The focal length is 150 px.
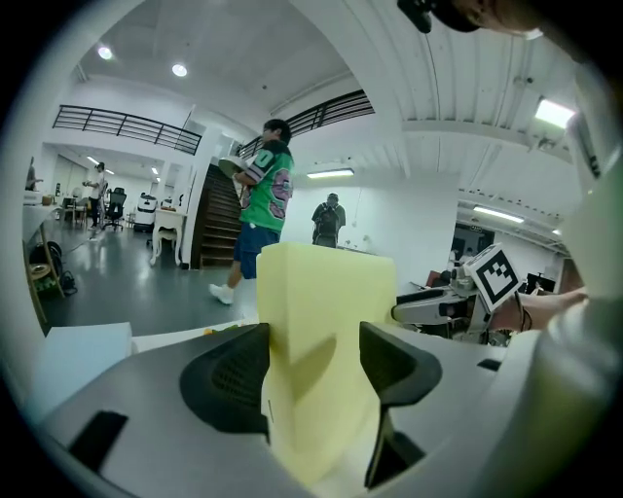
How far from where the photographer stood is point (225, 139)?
4.49m

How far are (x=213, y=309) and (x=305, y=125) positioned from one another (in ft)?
12.16

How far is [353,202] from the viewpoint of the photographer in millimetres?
3142

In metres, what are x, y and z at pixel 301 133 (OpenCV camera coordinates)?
(-0.270, -2.495, 2.603)

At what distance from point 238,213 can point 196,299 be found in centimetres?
273.6

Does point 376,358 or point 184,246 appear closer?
point 376,358

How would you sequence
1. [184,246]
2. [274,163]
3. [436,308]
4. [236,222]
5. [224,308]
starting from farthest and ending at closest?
[236,222], [184,246], [224,308], [274,163], [436,308]

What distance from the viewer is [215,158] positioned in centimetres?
449.2

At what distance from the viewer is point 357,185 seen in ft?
10.16

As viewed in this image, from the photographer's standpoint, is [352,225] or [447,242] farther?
[352,225]

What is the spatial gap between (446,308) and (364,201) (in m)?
3.20

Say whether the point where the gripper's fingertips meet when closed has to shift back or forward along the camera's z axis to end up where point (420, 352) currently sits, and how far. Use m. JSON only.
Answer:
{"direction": "back", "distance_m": 0.063}

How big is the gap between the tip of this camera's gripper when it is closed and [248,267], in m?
0.94

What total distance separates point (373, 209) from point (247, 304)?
2809 millimetres

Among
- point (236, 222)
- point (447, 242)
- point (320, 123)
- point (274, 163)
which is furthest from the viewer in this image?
point (236, 222)

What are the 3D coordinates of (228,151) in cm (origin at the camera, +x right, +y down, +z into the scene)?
(-346.1, -406.9, 475.5)

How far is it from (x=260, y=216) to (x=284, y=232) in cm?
352.6

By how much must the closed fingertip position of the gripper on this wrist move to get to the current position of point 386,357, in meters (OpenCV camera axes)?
(0.029, 0.000, -0.050)

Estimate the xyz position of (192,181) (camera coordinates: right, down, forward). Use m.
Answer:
(-1.897, -1.100, 1.773)

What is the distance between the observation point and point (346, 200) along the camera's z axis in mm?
3258

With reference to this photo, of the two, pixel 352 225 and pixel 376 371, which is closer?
pixel 376 371

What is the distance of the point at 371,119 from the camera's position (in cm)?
156.7

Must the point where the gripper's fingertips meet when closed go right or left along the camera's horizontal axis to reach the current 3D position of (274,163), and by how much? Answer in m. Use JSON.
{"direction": "left", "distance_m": 0.270}

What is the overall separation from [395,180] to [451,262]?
1877 millimetres

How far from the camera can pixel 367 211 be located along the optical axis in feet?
9.67

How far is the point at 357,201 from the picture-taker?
10.126 feet

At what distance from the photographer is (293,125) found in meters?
2.90
